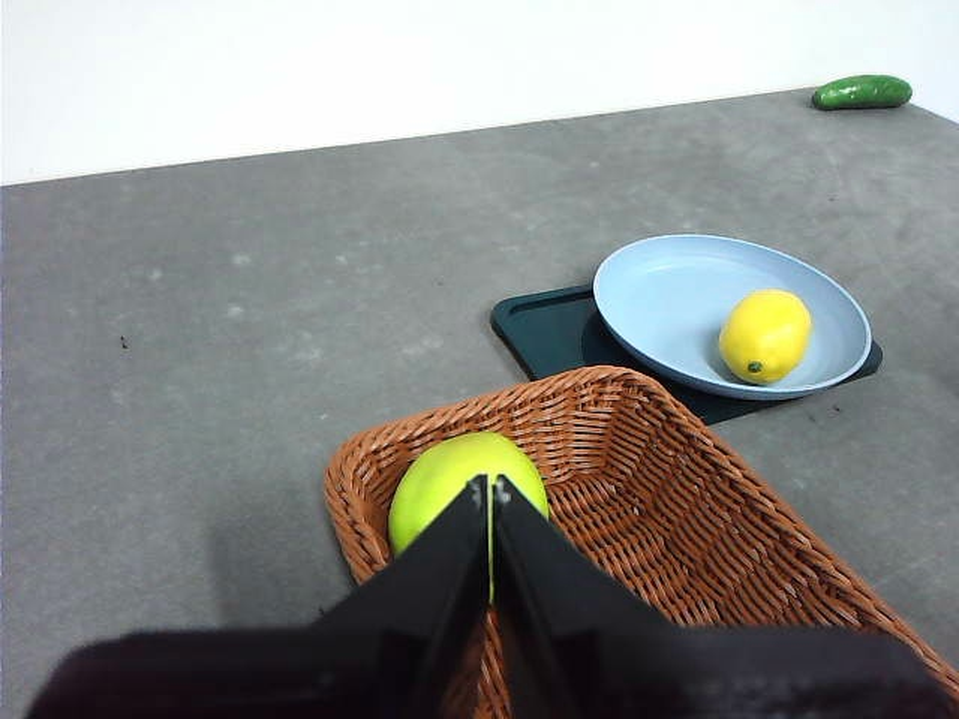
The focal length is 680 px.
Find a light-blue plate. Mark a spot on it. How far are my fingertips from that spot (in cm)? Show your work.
Where the fingertips would meet: pixel (490, 497), depth ~ 13.3 cm
Light-blue plate: pixel (667, 291), depth ~ 57.3 cm
Ahead = object depth - fingertip depth = 57.3 - 13.3 = 44.0 cm
Right of the fingertips ~ 14.9 cm
Down from the fingertips ~ -8.5 cm
Straight-line distance = sqrt(ahead**2 + right**2 + down**2) = sqrt(44.0**2 + 14.9**2 + (-8.5)**2) = 47.2 cm
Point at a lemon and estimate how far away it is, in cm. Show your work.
Location: (764, 337)
Edges: (731, 370), (800, 301)
Size in pixels = sqrt((800 - 731)**2 + (370 - 301)**2) = 98 px
Actual size ~ 6.7 cm
Depth = focal length * actual size / size in pixels = 680 * 6.7 / 98 = 46.5 cm
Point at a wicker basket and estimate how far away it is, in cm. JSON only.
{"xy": [651, 493], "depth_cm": 38.0}
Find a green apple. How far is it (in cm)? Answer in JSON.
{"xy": [438, 475], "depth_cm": 30.2}
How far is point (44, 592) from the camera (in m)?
0.33
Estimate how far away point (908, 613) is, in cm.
35.9
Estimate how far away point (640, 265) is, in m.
0.58
